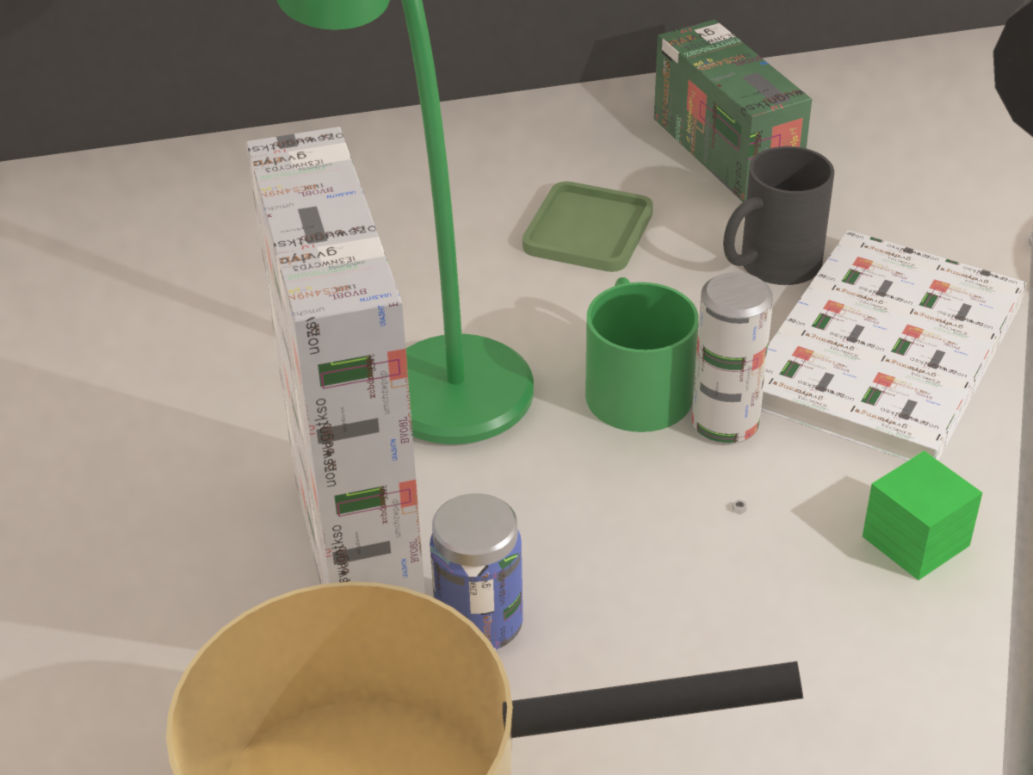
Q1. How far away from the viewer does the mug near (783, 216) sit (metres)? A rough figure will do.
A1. Around 1.4m.

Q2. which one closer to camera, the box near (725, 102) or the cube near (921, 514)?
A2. The cube.

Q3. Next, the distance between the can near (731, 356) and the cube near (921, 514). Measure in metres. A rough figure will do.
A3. Around 0.2m.

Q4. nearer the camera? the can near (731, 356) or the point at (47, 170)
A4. The can near (731, 356).

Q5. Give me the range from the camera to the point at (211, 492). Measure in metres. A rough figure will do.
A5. Around 1.3m.

